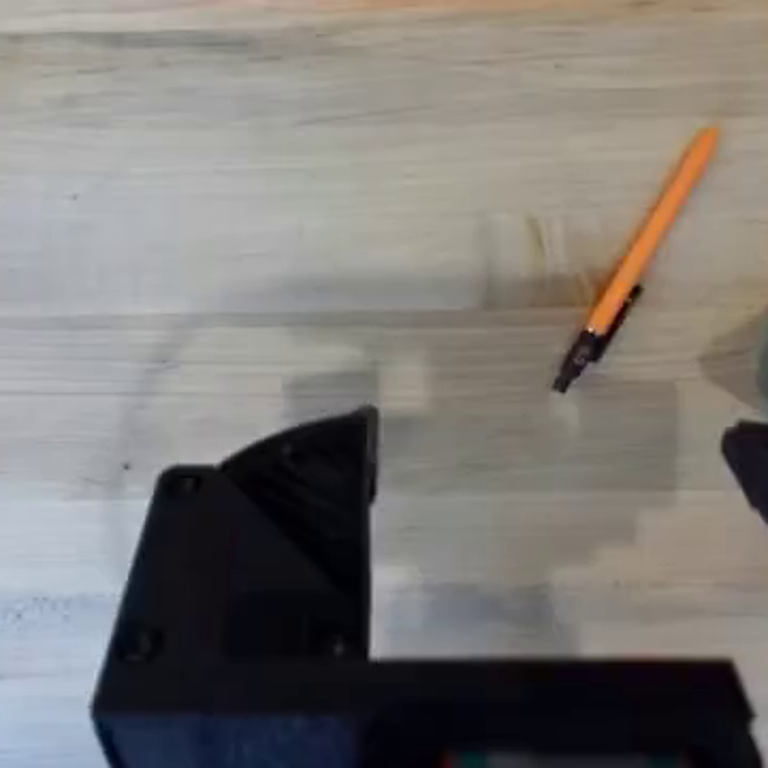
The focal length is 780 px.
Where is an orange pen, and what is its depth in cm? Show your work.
Location: (638, 252)
Opposite edges: (563, 392), (715, 127)
Span in pixels = √((715 − 563)² + (392 − 127)²) = 305 px
True span ≈ 14.7 cm
Distance = focal length × true span ÷ span in pixels = 780 × 14.7 ÷ 305 = 37.6 cm
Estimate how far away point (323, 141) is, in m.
0.384
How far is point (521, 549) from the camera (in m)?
0.384
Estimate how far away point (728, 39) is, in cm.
38.2
